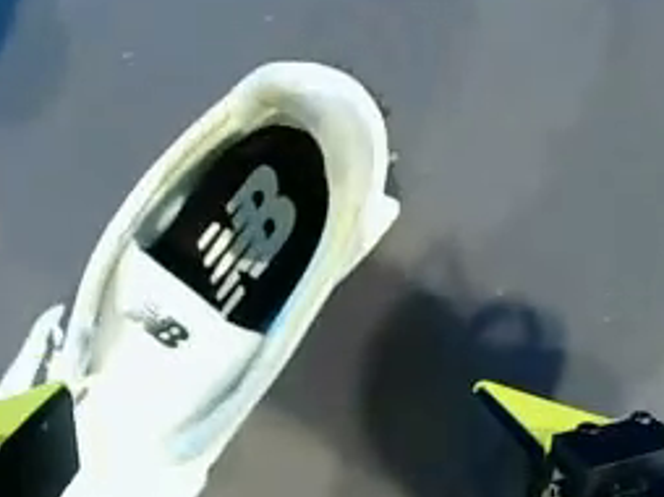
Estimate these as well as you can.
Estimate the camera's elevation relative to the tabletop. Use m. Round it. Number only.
0.27
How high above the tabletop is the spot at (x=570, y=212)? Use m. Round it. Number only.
0.00
